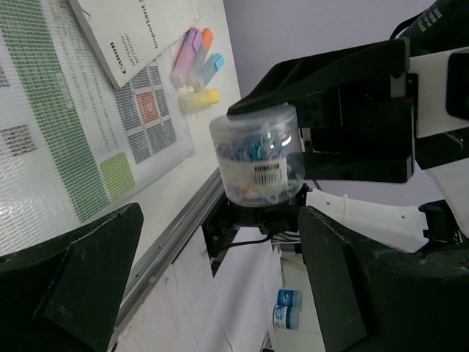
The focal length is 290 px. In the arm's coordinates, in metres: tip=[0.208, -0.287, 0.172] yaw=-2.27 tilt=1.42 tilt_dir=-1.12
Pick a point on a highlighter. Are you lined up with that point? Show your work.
Highlighter: at (193, 40)
Spot straight below the gripper: (23, 219)
Gap right in the picture ≈ 0.185 m
Gap up in the picture ≈ 0.279 m
Picture right, in the arm's axes = (cos(yaw), sin(yaw)) = (cos(-2.27), sin(-2.27)) = (-0.644, -0.765)
Picture up, in the arm's axes = (-sin(yaw), cos(yaw)) = (0.765, -0.644)
Move = gap right * picture right + gap up * picture up = 0.185 * (-0.644, -0.765) + 0.279 * (0.765, -0.644) = (0.094, -0.321) m
New position = tip + move = (0.208, -0.287) + (0.094, -0.321) = (0.302, -0.608) m
Distance to move = sqrt(0.094^2 + (-0.321)^2) = 0.334 m
Lined up (within 0.02 m)? 0.334 >= 0.02, so no
